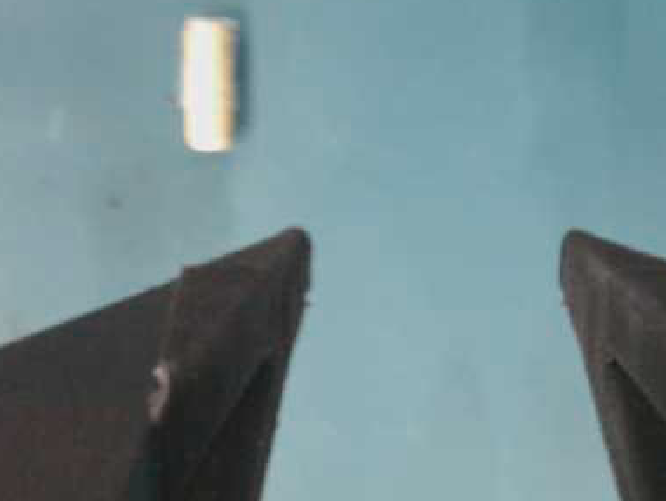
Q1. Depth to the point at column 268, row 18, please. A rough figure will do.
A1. 218 millimeters.

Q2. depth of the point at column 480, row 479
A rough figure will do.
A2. 234 millimeters.

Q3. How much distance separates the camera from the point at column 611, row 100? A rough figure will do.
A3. 216 millimeters.

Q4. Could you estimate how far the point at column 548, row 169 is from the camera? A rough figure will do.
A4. 220 millimeters.

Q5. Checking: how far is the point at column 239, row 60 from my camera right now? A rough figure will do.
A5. 220 millimeters.

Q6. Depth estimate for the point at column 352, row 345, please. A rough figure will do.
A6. 231 millimeters.

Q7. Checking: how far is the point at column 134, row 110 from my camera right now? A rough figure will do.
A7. 224 millimeters.

